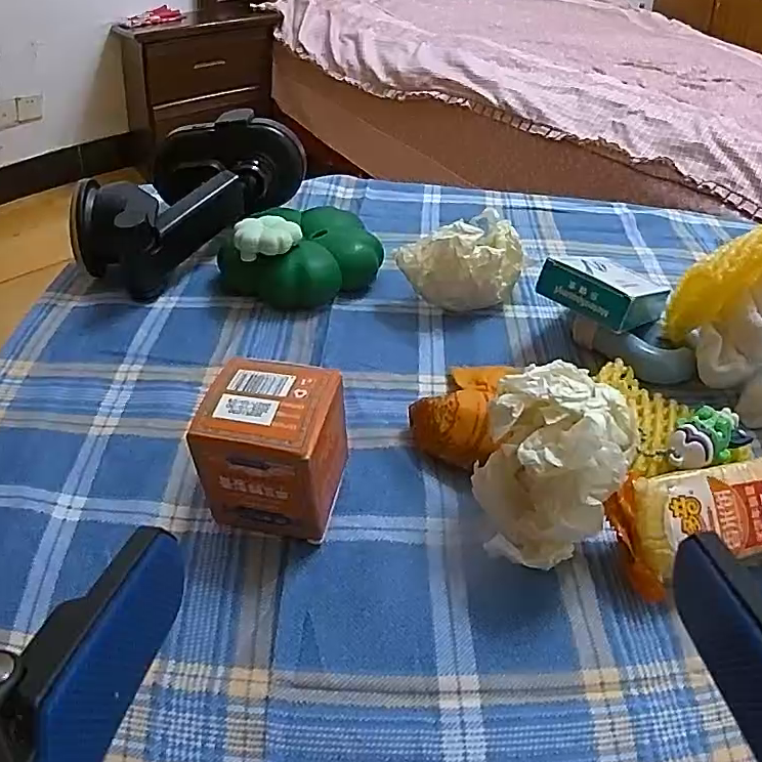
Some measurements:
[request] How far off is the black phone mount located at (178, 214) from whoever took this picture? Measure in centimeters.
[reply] 33.6 centimeters.
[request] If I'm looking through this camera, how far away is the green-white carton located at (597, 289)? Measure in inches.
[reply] 11.5 inches.
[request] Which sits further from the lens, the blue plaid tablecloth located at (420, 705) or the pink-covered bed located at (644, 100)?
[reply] The pink-covered bed.
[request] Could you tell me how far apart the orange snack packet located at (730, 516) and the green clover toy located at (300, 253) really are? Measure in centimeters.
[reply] 24.9 centimeters.
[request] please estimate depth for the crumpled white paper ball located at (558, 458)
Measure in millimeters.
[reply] 189 millimeters.
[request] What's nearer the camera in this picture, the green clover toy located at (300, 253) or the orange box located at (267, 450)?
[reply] The orange box.
